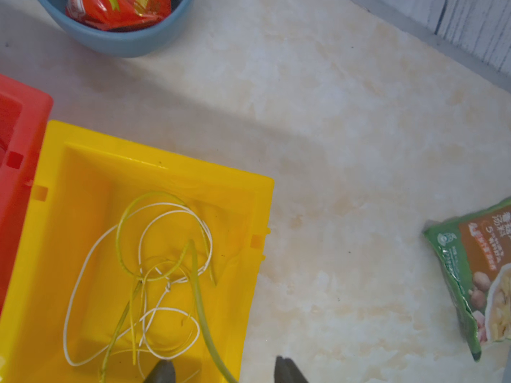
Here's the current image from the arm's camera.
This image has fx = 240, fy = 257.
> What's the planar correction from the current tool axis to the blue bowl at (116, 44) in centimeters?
left: 7.6 cm / up: 11.7 cm
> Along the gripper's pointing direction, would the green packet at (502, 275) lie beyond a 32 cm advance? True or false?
false
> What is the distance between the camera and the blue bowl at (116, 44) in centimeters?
16.3 cm
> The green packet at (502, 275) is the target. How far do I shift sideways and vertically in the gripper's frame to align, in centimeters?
right: 26.9 cm / down: 5.8 cm
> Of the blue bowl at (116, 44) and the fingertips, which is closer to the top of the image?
the blue bowl at (116, 44)
